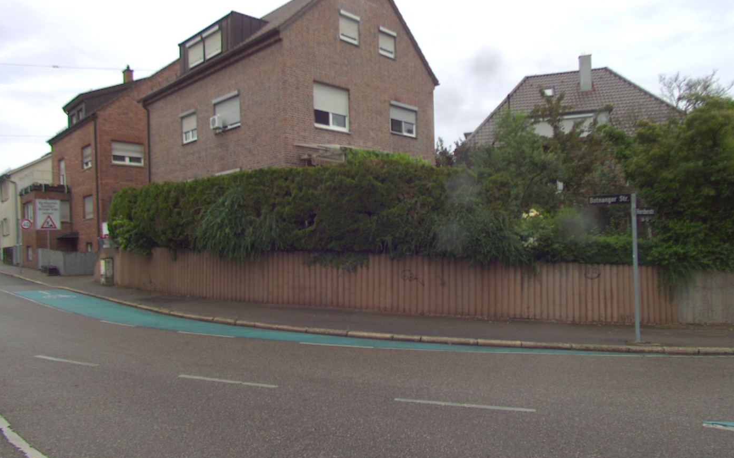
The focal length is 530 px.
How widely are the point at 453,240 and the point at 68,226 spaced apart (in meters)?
28.3

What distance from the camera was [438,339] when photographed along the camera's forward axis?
34.8ft

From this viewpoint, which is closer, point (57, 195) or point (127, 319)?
point (127, 319)

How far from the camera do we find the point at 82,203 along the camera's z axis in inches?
1236

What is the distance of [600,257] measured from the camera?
1427 cm

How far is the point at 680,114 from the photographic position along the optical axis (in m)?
14.6

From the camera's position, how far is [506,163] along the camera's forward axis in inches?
664

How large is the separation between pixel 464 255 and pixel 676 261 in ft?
18.6

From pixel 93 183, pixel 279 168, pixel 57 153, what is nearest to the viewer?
pixel 279 168

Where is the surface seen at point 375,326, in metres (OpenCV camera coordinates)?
(0.20, 2.23, 12.32)

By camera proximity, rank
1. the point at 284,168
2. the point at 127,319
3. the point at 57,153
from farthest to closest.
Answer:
the point at 57,153 → the point at 284,168 → the point at 127,319

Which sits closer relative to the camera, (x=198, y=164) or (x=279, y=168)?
(x=279, y=168)

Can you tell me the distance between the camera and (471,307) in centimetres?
1433

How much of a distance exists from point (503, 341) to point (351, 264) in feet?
18.5

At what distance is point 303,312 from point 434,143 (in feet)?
41.5

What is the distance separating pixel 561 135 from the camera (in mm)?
24540

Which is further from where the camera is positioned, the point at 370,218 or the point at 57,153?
the point at 57,153

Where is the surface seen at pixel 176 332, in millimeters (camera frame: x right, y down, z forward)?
(-4183, 2223, 11454)

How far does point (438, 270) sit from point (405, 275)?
91cm

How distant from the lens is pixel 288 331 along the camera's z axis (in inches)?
460

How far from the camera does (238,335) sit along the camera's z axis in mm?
10960

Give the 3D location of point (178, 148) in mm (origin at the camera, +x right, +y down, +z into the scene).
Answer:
(-8299, -3442, 23194)

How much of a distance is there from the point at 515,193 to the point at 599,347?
6.71m
